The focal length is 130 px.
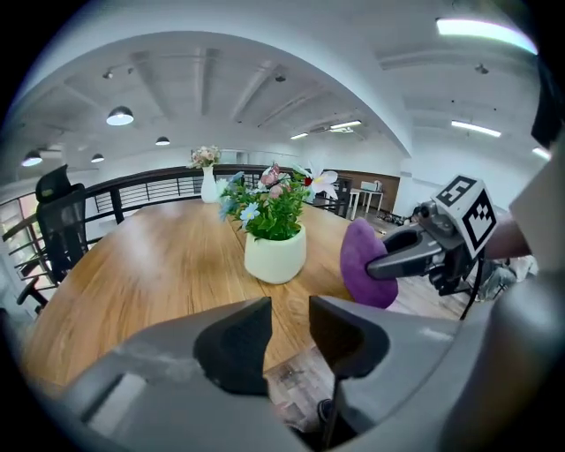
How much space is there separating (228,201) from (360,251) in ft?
0.659

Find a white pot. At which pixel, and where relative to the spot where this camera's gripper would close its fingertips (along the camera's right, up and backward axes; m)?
[275,255], offset (-0.021, 0.012, -0.086)

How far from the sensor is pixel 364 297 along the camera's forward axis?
17.0cm

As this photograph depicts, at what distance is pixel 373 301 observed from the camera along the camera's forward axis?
160 millimetres

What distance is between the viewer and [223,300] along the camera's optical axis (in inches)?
6.81

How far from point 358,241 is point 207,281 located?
0.253 m

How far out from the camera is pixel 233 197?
17.4 cm

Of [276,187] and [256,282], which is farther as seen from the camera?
[256,282]

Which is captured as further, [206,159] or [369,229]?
[206,159]

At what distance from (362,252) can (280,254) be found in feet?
0.395

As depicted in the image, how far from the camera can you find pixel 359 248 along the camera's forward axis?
0.582 ft

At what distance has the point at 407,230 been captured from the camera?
163 mm

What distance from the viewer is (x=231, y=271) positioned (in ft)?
0.764

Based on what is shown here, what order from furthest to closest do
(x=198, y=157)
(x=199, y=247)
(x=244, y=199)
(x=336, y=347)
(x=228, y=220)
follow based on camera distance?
(x=198, y=157)
(x=228, y=220)
(x=199, y=247)
(x=244, y=199)
(x=336, y=347)

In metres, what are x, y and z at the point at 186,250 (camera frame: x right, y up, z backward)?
(-0.235, -0.054, -0.277)

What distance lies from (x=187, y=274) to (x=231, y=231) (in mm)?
194

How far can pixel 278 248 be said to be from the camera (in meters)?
0.193

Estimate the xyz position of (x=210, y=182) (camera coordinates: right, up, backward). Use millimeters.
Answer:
(-415, 257, -669)
